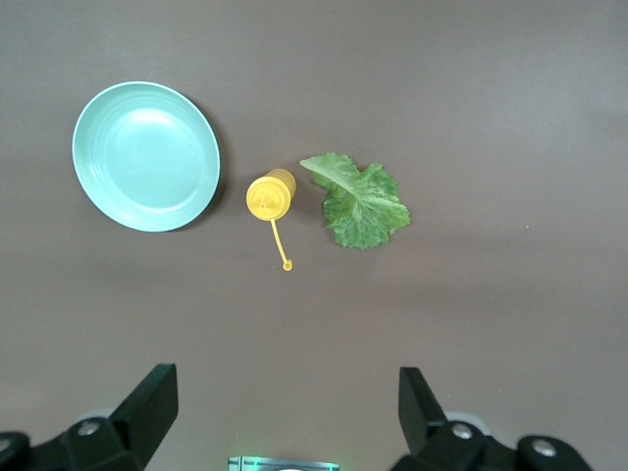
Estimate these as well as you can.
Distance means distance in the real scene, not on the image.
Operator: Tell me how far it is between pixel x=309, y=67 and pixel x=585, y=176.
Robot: 41.7 cm
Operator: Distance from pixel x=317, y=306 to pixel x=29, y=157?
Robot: 46.8 cm
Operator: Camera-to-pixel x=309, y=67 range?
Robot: 50.2 cm
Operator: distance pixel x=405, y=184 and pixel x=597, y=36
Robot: 30.6 cm
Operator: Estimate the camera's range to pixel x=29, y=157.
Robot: 53.4 cm
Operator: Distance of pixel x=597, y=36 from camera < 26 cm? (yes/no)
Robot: no
